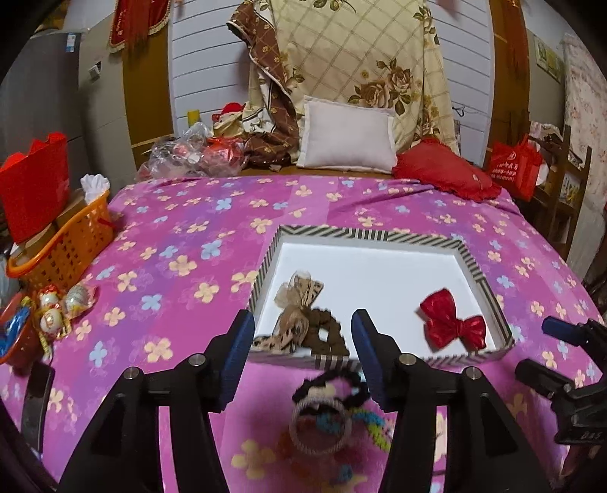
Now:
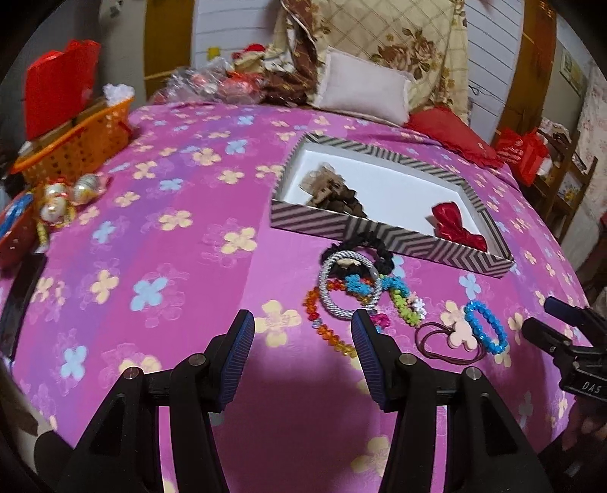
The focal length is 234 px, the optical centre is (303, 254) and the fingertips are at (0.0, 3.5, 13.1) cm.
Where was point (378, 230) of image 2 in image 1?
[351, 364]
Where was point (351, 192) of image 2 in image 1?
[326, 314]
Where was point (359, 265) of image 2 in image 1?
[329, 407]
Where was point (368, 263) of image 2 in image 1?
[337, 407]
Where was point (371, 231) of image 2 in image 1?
[342, 367]
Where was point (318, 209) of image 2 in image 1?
[289, 352]
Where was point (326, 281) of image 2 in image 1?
[297, 424]
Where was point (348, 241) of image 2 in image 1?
[320, 375]
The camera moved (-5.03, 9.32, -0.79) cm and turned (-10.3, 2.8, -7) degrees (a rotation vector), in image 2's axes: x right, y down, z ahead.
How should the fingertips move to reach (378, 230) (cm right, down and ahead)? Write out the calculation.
Match in image 1: (351, 364)
Lens distortion: too large to triangulate
Depth by eye ≈ 22.4 cm
Right of the camera ≈ 7.5 cm
Down from the camera ≈ -2.4 cm
From the fingertips = (right, down, depth) − fingertips = (7.5, -2.4, 22.4) − (0.0, 3.5, 13.1) = (7.5, -5.9, 9.3) cm
Between the fingers? no
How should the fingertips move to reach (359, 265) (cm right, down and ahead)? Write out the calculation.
Match in image 1: (329, 407)
Lens distortion: too large to triangulate
Depth by eye ≈ 21.2 cm
Right of the camera = (x − centre x) × depth / focal length = (359 − 303) × 21.2 / 234 = 5.1 cm
Down from the camera = (y − centre y) × depth / focal length = (265 − 254) × 21.2 / 234 = 1.0 cm
From the fingertips = (right, down, depth) − fingertips = (5.1, 1.0, 21.2) − (0.0, 3.5, 13.1) = (5.1, -2.5, 8.1) cm
Between the fingers? no
